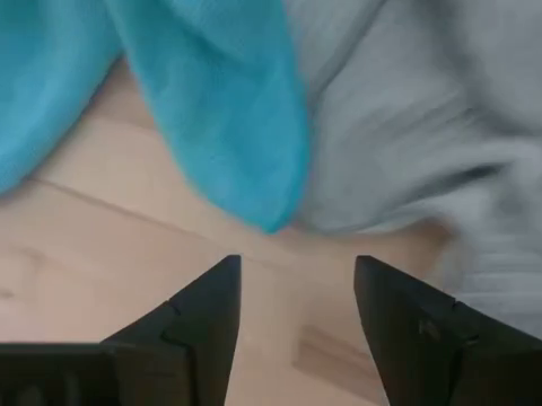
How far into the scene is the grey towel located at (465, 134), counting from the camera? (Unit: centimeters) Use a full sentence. The z-distance from the camera to the grey towel located at (465, 134) is 15.0 centimeters.
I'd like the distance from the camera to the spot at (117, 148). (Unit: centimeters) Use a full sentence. Measured from the camera, the spot at (117, 148) is 19.4 centimeters away.
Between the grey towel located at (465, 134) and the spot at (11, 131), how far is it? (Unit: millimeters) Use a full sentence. The Euclidean distance from the spot at (11, 131) to the grey towel located at (465, 134) measures 232 millimeters.
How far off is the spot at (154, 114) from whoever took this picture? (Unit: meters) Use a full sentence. Relative to the camera, the spot at (154, 114) sits at a depth of 0.172 meters.
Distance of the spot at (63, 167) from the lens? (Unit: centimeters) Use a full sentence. The spot at (63, 167) has a depth from the camera of 20.5 centimeters.
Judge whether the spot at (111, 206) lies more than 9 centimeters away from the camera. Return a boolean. True
